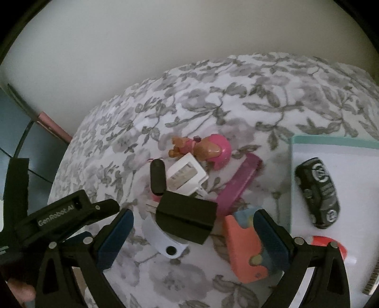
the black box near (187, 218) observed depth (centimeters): 11
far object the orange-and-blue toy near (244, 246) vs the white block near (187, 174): white block
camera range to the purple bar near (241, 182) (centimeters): 15
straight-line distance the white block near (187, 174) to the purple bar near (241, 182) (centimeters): 6
